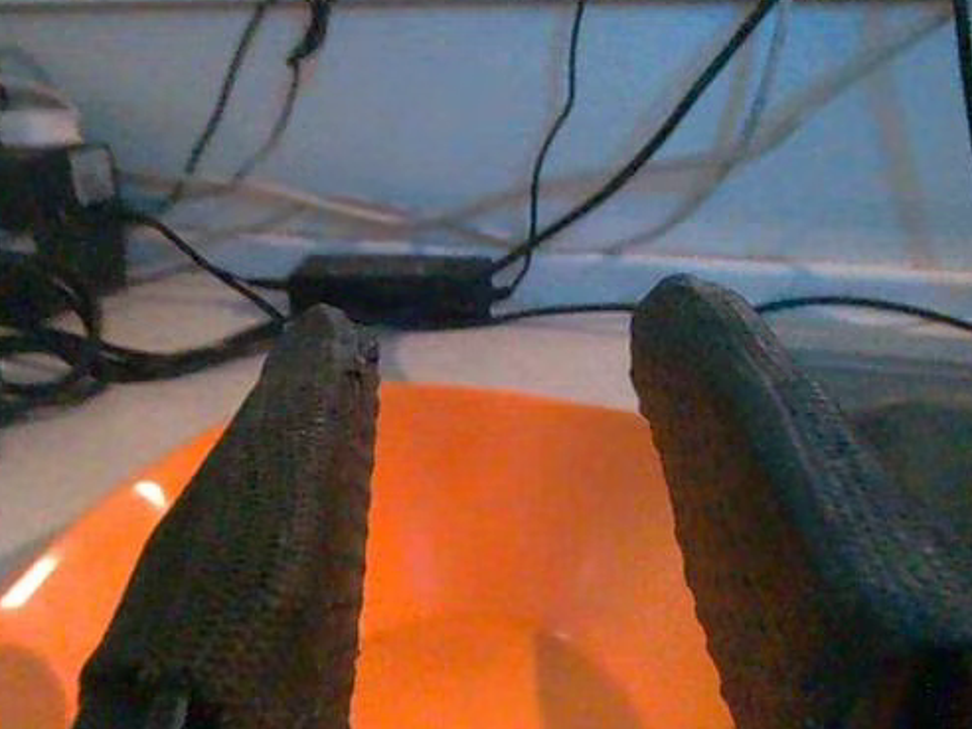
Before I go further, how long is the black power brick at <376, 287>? 0.135 m
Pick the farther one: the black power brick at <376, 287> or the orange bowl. the black power brick
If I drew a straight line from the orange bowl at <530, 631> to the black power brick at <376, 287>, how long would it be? 0.308 m
